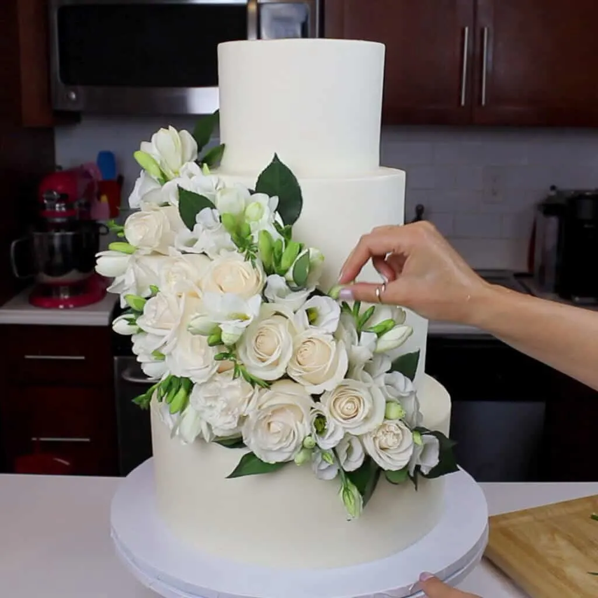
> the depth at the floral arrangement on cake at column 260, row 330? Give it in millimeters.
Approx. 1118 mm
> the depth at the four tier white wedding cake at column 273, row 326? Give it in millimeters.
Approx. 1120 mm
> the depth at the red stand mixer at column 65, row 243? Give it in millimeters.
Approx. 2598 mm
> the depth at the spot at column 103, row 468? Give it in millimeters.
Approx. 2621 mm
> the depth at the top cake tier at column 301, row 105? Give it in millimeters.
Approx. 1234 mm
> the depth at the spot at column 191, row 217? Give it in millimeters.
Approx. 1172 mm
